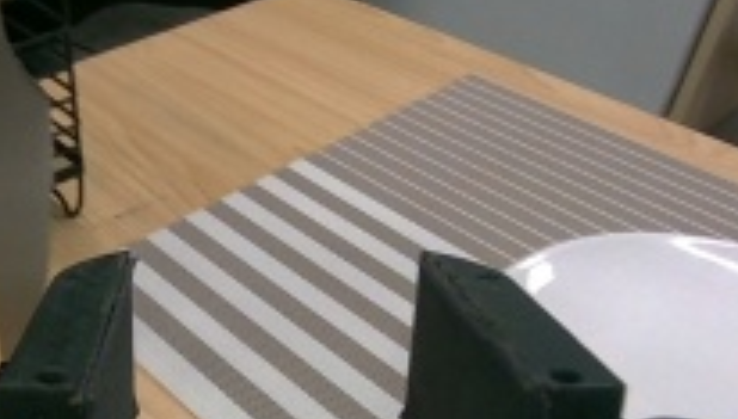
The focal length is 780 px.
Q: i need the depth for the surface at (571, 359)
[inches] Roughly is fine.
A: Estimated at 3 inches.
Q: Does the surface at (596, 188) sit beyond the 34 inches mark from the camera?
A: No
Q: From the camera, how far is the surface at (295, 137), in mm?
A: 425 millimeters from the camera.
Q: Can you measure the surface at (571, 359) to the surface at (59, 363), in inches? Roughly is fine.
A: The distance is about 2 inches.
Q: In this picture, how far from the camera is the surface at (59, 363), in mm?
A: The depth is 70 millimeters.
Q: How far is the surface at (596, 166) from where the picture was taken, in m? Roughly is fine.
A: Depth: 0.44 meters.
